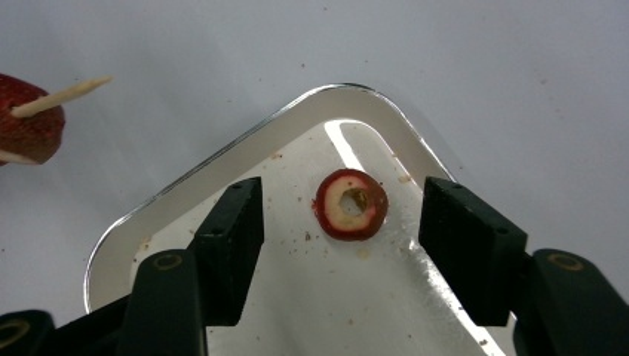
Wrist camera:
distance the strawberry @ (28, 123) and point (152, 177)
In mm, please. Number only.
68
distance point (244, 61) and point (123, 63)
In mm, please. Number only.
64
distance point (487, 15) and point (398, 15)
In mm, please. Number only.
42
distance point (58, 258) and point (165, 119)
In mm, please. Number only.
83
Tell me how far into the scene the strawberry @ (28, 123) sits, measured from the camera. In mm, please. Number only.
89
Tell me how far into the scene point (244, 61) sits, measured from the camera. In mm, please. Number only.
161
